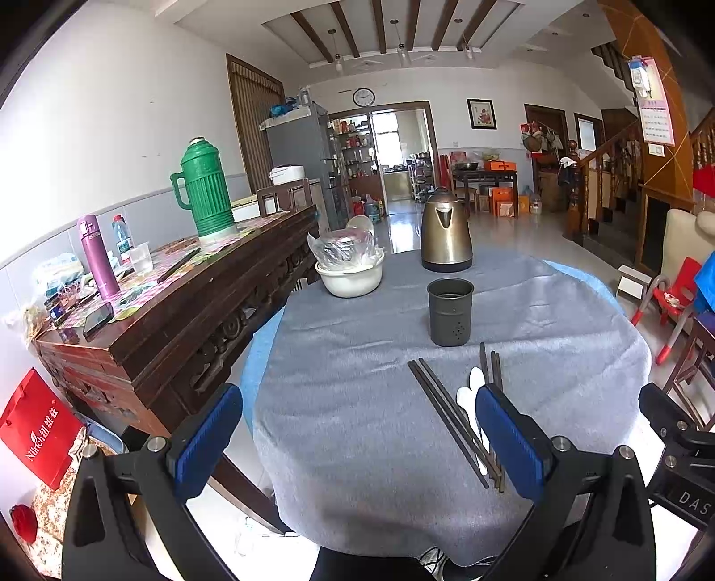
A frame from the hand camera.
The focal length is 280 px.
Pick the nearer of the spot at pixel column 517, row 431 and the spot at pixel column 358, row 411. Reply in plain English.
In the depth comparison of the spot at pixel column 517, row 431 and the spot at pixel column 358, row 411, the closer one is the spot at pixel column 517, row 431.
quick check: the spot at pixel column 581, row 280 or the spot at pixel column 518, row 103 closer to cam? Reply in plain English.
Measured from the camera, the closer of the spot at pixel column 581, row 280 and the spot at pixel column 518, row 103 is the spot at pixel column 581, row 280.
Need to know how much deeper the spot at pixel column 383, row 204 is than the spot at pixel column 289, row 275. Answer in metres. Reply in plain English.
The camera's distance to the spot at pixel column 383, row 204 is greater than its distance to the spot at pixel column 289, row 275 by 3.780 meters.
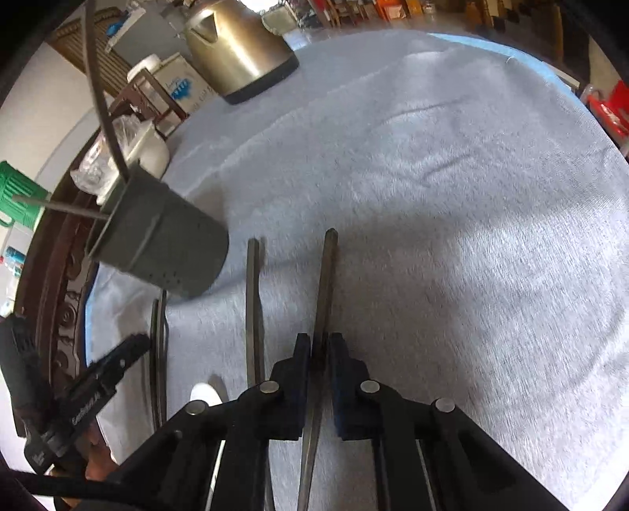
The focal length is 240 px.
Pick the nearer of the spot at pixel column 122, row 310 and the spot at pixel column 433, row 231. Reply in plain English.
In the depth comparison of the spot at pixel column 122, row 310 and the spot at pixel column 433, row 231, the closer one is the spot at pixel column 433, row 231.
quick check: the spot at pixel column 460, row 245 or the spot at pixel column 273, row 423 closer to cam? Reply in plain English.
Measured from the camera, the closer of the spot at pixel column 460, row 245 and the spot at pixel column 273, row 423 is the spot at pixel column 273, row 423.
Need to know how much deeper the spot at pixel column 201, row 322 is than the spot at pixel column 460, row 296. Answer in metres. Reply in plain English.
The camera's distance to the spot at pixel column 201, row 322 is greater than its distance to the spot at pixel column 460, row 296 by 0.065 meters.
